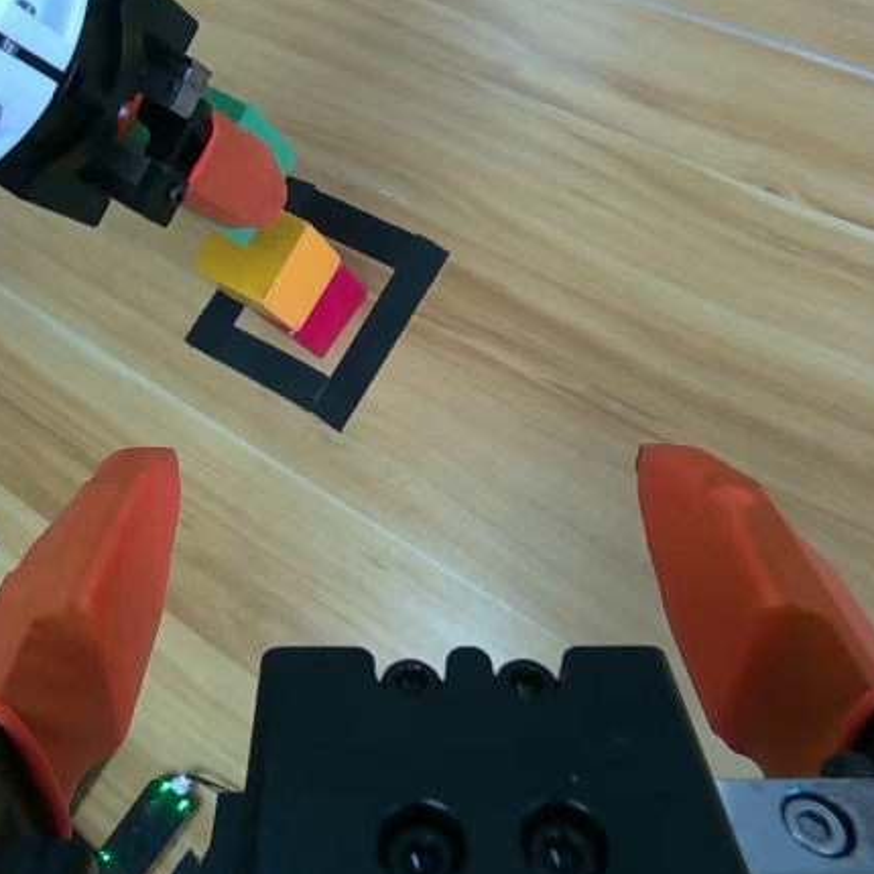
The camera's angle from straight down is 15 deg.
